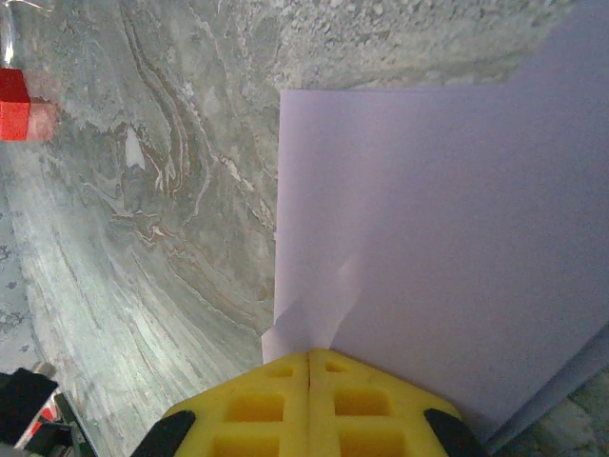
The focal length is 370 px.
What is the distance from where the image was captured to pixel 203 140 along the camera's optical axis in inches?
4.65

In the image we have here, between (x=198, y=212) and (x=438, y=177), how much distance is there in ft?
0.289

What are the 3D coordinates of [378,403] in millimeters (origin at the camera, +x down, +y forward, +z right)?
(34, 71, 14)

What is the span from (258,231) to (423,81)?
0.195ft

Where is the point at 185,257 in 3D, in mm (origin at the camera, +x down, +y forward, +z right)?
(11, 142, -46)

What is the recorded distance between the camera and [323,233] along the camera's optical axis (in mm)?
86

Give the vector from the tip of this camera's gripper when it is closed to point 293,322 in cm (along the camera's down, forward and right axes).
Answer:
(-1.0, 0.6, -0.4)

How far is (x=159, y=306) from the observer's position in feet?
0.563

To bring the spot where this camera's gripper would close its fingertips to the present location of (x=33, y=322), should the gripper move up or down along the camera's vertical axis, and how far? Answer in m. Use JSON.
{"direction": "down", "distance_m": 0.112}

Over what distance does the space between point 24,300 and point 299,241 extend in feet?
2.328

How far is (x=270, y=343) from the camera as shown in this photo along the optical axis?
0.356ft

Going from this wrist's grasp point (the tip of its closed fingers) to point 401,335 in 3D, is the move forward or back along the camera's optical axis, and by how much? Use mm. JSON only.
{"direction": "back", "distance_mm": 18}

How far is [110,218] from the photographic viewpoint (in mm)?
201

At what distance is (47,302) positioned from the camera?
0.441 m

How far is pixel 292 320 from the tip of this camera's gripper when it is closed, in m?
0.013

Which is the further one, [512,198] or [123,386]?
[123,386]

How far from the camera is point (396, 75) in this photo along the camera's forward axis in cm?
6.6

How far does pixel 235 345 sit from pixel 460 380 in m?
0.079

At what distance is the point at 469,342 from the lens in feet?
0.214

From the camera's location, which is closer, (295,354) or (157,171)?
(295,354)

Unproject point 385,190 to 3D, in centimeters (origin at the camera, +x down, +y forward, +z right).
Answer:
(-0.7, 7.2, 1.5)

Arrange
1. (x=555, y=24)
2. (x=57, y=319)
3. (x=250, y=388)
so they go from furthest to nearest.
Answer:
(x=57, y=319) → (x=250, y=388) → (x=555, y=24)

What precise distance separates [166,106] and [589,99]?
0.123 m

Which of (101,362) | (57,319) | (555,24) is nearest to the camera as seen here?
(555,24)

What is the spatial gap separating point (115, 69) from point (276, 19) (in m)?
0.110

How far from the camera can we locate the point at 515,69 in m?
0.053

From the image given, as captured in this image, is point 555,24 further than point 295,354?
No
